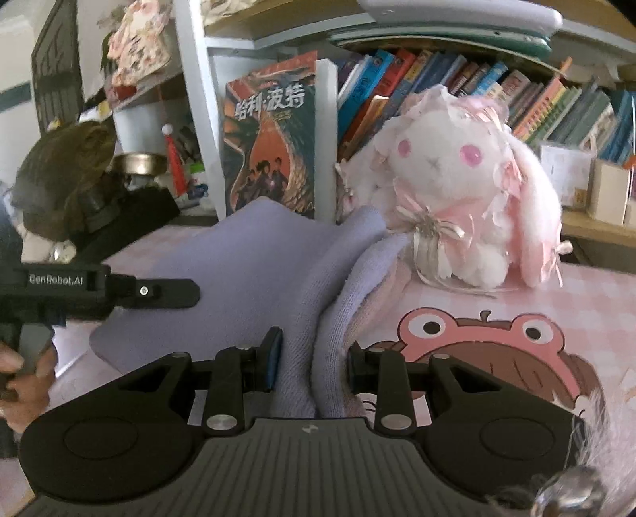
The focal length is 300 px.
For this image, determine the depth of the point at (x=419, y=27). About 23.5 cm from the camera.
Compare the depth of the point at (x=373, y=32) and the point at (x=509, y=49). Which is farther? The farther one is the point at (x=373, y=32).
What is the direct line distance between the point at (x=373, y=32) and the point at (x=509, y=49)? They're about 16.3 cm apart.
